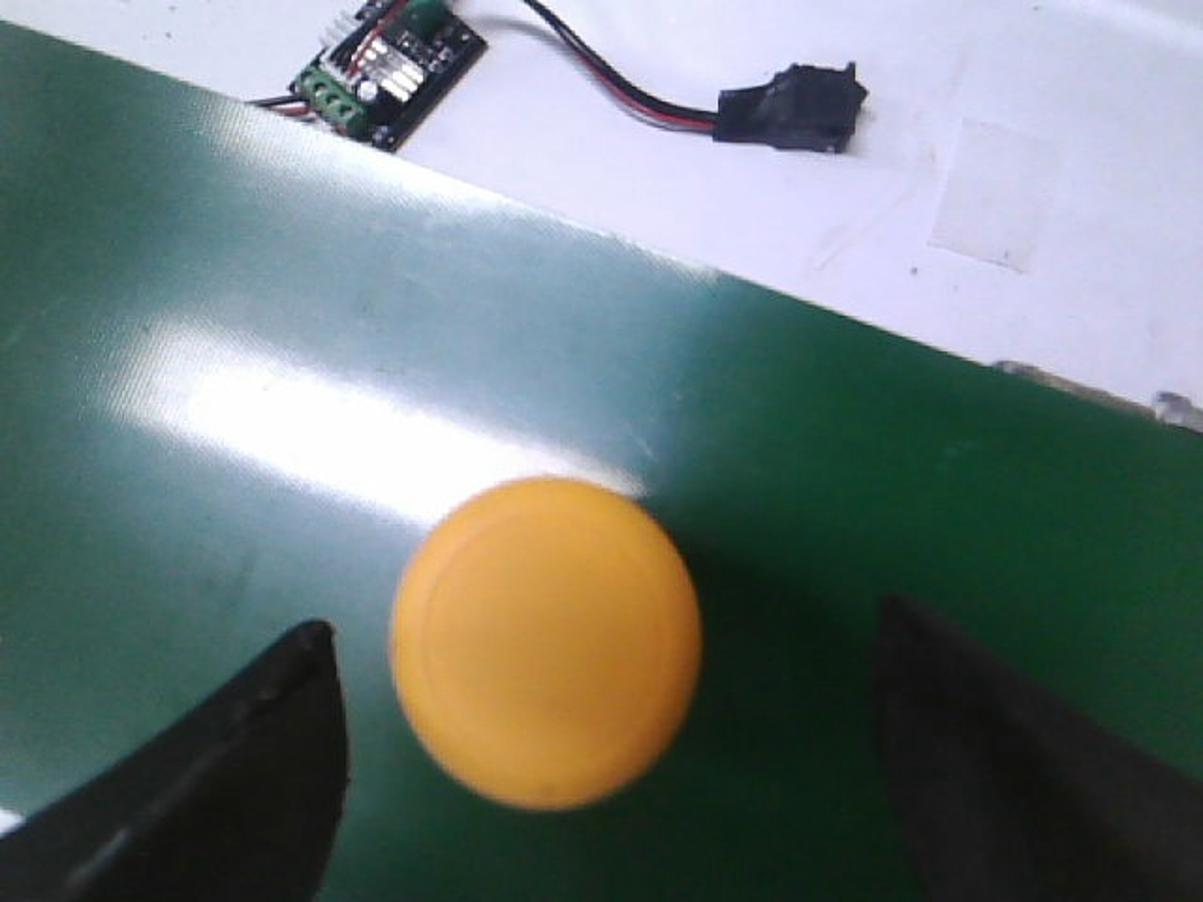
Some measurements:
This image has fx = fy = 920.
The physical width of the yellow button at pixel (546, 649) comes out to 4.1 centimetres.
